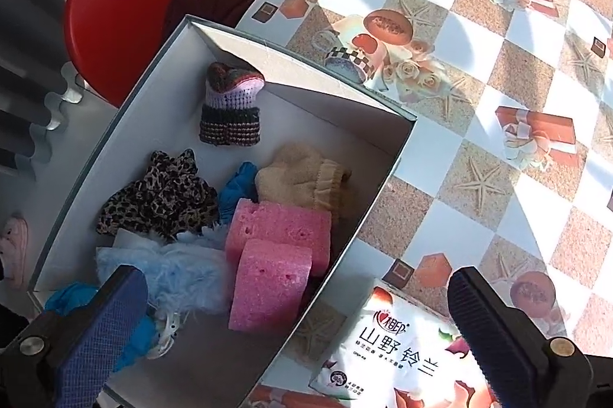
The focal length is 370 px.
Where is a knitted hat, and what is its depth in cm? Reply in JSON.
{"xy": [299, 177], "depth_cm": 29.2}
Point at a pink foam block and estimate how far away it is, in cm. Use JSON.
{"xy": [290, 225], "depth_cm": 25.2}
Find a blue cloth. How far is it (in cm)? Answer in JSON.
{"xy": [77, 294], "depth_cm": 22.2}
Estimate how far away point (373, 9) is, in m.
0.36
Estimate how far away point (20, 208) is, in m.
1.06
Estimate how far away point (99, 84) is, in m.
0.57
